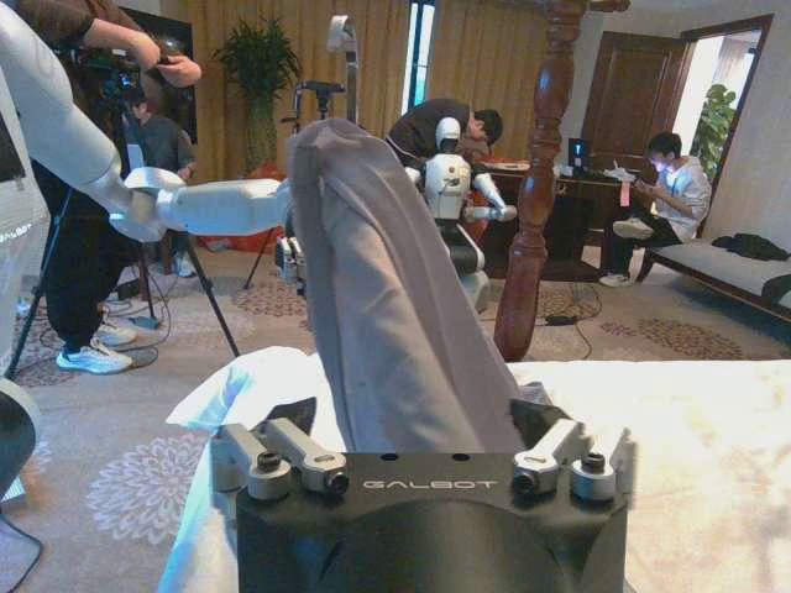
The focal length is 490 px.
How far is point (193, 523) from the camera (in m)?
0.588
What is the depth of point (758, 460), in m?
0.784
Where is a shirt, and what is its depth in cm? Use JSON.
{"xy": [687, 184], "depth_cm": 351.3}
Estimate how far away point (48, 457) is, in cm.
149.5
